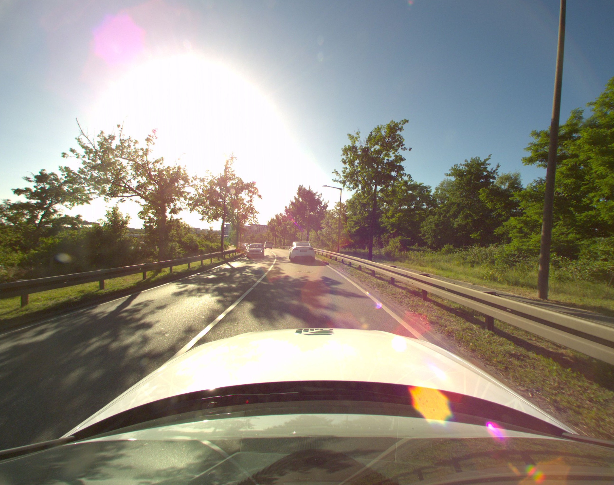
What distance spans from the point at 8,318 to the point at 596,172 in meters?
20.7

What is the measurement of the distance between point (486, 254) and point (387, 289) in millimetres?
13667

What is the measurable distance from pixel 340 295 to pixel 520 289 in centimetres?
630

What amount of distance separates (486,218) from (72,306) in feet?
86.1

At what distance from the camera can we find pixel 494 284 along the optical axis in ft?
27.8

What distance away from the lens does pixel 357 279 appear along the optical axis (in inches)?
354

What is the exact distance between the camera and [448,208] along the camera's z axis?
23786 mm

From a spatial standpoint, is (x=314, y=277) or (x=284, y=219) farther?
(x=284, y=219)

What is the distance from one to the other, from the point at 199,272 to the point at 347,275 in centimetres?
778

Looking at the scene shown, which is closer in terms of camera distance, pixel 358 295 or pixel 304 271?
pixel 358 295

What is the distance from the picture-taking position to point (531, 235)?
571 inches

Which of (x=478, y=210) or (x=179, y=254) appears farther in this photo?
(x=478, y=210)

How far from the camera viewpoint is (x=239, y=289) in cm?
757

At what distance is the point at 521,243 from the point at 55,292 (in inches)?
897

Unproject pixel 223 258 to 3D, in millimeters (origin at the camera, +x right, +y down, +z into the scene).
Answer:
(-8027, 1561, 20986)

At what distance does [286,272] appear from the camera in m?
11.5

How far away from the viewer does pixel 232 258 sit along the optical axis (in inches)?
829

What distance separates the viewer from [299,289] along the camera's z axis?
7.50 meters

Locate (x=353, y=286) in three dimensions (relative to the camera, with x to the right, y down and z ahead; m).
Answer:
(1.40, 1.51, 7.67)

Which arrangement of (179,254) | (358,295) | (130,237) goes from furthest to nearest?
(179,254), (130,237), (358,295)

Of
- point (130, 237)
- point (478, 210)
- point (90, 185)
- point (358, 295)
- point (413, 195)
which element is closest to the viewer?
point (358, 295)

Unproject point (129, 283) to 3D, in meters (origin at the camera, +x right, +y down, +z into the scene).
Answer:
(-6.52, 1.49, 8.24)

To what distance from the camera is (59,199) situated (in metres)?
15.9
